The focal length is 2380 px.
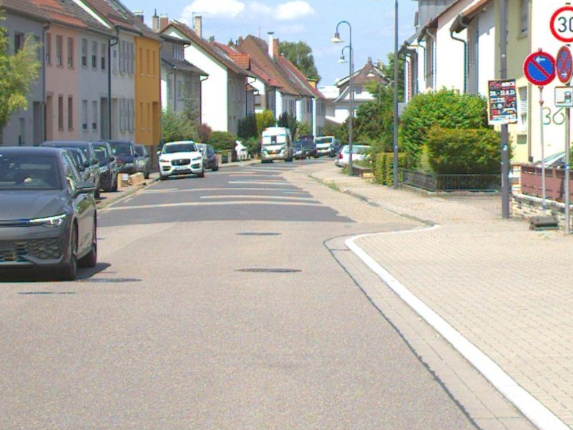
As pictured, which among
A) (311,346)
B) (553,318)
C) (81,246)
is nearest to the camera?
(311,346)

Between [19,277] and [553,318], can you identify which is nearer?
[553,318]

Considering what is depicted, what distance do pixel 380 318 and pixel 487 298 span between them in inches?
110

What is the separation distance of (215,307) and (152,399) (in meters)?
7.67

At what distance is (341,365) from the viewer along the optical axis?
1648cm

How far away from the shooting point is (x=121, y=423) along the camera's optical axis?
13074 mm

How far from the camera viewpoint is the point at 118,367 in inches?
642

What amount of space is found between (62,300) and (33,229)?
10.0ft

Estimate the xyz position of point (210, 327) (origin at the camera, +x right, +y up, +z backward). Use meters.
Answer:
(-0.62, -0.92, -19.68)

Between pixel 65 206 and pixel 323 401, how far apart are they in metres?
12.5

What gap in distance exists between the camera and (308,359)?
17110mm

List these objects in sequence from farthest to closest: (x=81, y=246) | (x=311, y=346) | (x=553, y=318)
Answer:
(x=81, y=246) > (x=553, y=318) > (x=311, y=346)

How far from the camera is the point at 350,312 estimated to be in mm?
21602

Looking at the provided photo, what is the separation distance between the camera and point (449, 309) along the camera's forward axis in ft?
71.5

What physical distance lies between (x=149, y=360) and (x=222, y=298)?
6.55 metres

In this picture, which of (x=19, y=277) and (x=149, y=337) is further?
(x=19, y=277)

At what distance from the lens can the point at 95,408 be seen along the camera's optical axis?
13848mm

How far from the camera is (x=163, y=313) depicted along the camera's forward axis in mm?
21273

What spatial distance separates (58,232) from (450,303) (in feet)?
17.2

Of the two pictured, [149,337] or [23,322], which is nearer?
[149,337]

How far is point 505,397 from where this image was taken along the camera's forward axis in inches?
575

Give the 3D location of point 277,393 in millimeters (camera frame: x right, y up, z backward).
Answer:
(-52, -1097, -14810)

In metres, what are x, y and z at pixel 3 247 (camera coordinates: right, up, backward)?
(-3.06, -0.34, -25.90)
